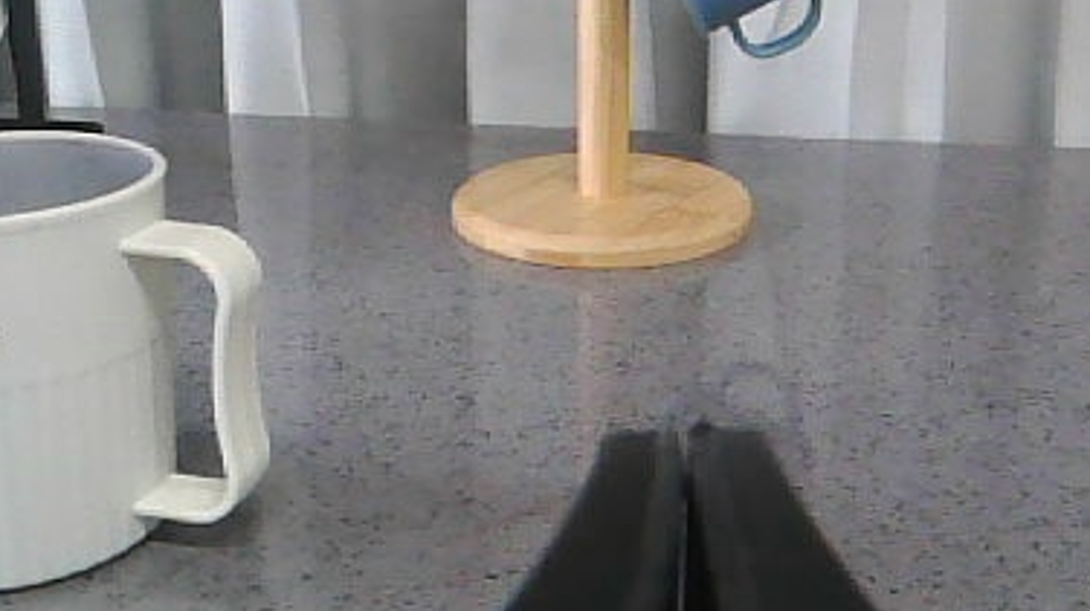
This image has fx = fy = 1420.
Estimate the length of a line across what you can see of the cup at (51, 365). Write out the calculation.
Actual span ≈ 12.1 cm
Edges: (8, 133), (89, 569)
Span in the image = sqrt((89 - 8)^2 + (569 - 133)^2) = 443 px
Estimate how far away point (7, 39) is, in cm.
70.5
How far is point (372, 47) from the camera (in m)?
0.806
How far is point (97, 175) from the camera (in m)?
0.392
